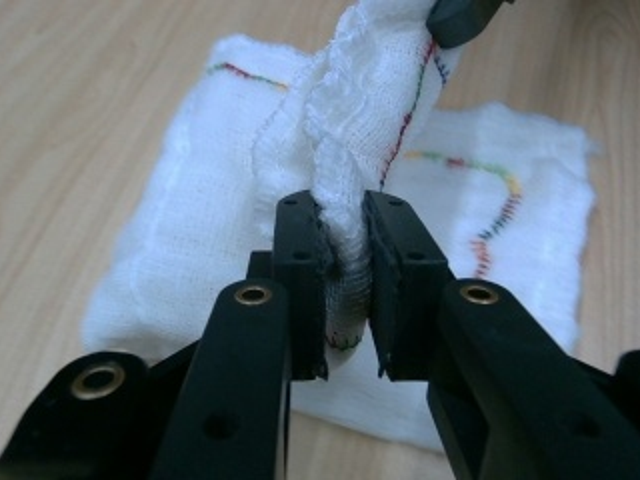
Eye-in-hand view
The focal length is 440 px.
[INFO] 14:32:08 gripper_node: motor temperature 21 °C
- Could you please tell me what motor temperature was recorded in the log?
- The recorded motor temperature was 21 °C.
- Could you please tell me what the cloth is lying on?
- A light wooden surface
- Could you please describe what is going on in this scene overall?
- A black gripper is pinching a folded part of a white cloth with multicoloured stitching. The rest of the cloth lies on a light wooden surface, and part of another dark object touches the cloth near the top.
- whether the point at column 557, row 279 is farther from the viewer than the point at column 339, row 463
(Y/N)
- Y
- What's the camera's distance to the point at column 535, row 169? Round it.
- Approximately 7 in.
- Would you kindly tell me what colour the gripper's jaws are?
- Black
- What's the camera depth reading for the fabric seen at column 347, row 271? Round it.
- 4 in.
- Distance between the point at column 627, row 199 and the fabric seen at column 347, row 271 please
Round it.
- Looks like 6 in.
